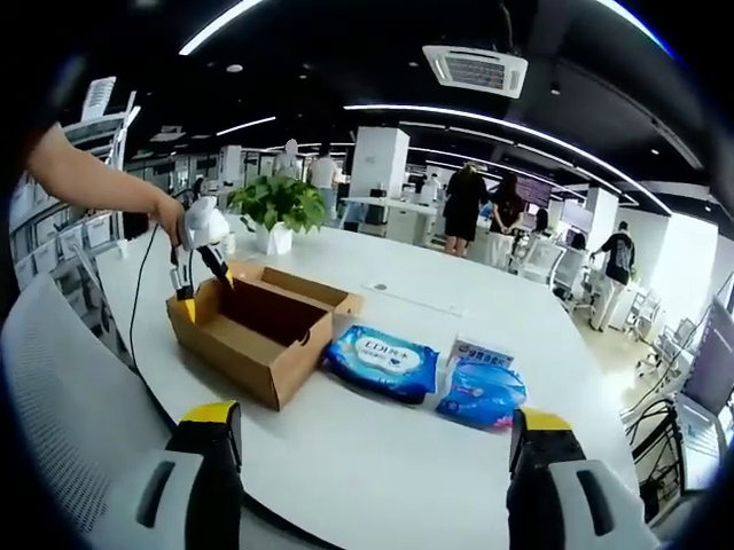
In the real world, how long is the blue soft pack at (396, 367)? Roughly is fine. 17 cm
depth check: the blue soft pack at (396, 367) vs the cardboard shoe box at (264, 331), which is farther The cardboard shoe box
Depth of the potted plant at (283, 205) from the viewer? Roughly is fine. 76 cm
